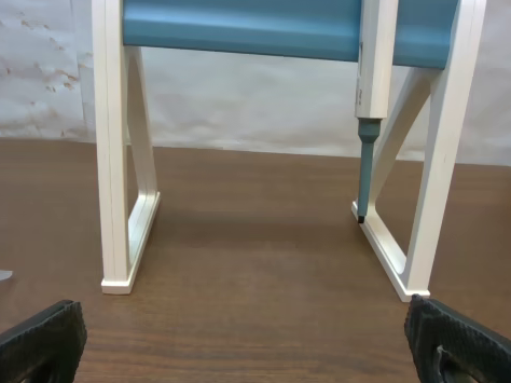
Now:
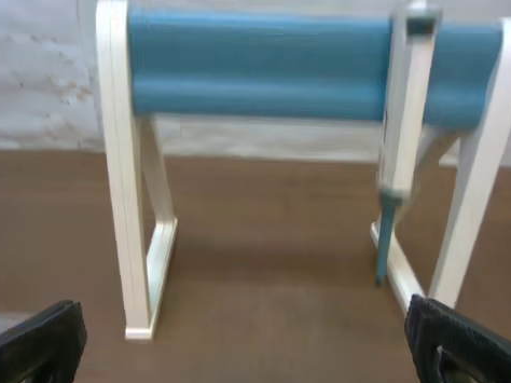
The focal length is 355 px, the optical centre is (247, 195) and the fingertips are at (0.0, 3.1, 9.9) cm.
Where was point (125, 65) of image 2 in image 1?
out of view
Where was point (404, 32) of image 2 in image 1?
out of view
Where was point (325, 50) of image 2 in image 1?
out of view
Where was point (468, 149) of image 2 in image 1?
[437, 93]
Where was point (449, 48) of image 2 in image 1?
out of view
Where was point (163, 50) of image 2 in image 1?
out of view
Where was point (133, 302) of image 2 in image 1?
[112, 253]
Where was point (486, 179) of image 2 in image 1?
[457, 121]
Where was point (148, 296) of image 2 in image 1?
[128, 251]
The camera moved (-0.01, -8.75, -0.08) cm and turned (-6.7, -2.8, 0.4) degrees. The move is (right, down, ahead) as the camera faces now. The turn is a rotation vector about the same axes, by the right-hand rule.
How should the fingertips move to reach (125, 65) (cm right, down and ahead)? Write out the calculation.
Same point in image 1: out of view, so can't triangulate
Depth ≈ 24.5 cm
Right of the camera ≈ -8.5 cm
Down from the camera ≈ -9.1 cm
Offset = (right, down, depth) - fingertips = (-8.5, -9.1, 24.5) - (0.0, 3.1, 9.9) = (-8.5, -12.2, 14.6) cm
If I closed now, would that point be between the fingertips? no
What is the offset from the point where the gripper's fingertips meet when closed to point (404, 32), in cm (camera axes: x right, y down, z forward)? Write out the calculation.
Same point in image 1: out of view, so can't triangulate
Depth ≈ 22.7 cm
Right of the camera ≈ 10.2 cm
Down from the camera ≈ -10.5 cm
Offset = (right, down, depth) - fingertips = (10.2, -10.5, 22.7) - (0.0, 3.1, 9.9) = (10.2, -13.6, 12.8) cm
If I closed now, would that point be between the fingertips? no
